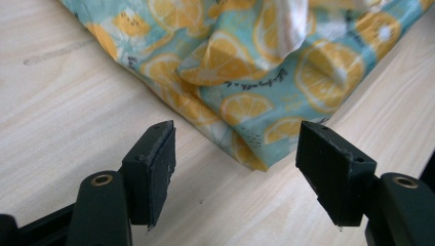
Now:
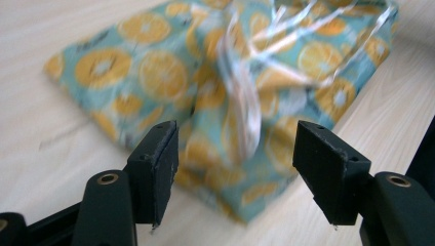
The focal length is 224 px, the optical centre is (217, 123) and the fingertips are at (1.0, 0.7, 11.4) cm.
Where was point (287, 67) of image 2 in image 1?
out of view
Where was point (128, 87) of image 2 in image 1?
[135, 6]
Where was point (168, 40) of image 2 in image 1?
out of view
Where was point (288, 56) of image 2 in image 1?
out of view
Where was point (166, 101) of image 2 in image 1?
[178, 29]
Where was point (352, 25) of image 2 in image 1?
out of view
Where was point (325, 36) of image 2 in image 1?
out of view
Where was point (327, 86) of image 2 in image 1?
[371, 18]
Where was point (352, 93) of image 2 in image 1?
[397, 33]
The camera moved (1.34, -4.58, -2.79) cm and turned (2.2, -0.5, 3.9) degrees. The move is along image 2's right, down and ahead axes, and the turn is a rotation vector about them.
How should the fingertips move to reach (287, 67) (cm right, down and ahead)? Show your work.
In image 1: out of view, so can't triangulate
Estimated depth ≈ 18.3 cm
Right of the camera = (x - centre x) × depth / focal length = (287 - 217) × 18.3 / 224 = 5.7 cm
Down from the camera = (y - centre y) × depth / focal length = (67 - 123) × 18.3 / 224 = -4.6 cm
Offset = (right, down, depth) - fingertips = (5.7, -4.6, 18.3) - (1.0, 0.7, 11.4) = (4.7, -5.3, 6.9) cm
Between the fingers? no
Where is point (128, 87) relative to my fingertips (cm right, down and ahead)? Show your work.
In image 1: (135, 6)
Lens distortion: small
With the camera's turn undone = (135, 6) rotated by (-2.2, 0.5, -3.9) degrees = (131, 23)
Shift in y = 23 - 87 = -64 px
Pixels from centre = 23 - 123 = -100 px
Depth = (focal length × move down - pixels from centre × move ahead) / shift = (224 × (-4.58) - (-100) × (-2.79)) / (-64) = (-1025.92 - 279) / (-64) = -1304.92 / (-64) = 20.4 cm
Right of the camera = (x - centre x) × depth / focal length = (128 - 217) × 20.4 / 224 = -8.1 cm
Down from the camera = (y - centre y) × depth / focal length = (87 - 123) × 20.4 / 224 = -3.3 cm
Offset = (right, down, depth) - fingertips = (-8.1, -3.3, 20.4) - (1.0, 0.7, 11.4) = (-9.1, -4.0, 9.0) cm
Between the fingers? no
